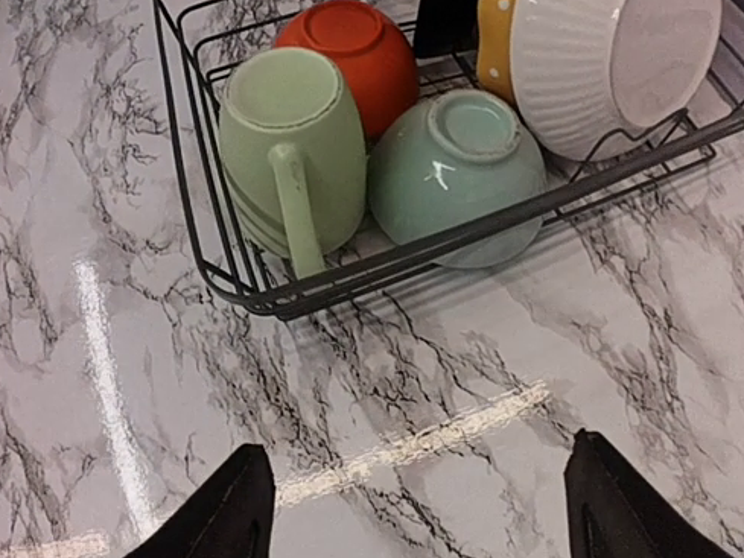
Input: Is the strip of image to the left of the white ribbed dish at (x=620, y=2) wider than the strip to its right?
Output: Yes.
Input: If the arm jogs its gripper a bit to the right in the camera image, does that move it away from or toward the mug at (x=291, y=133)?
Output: Away from.
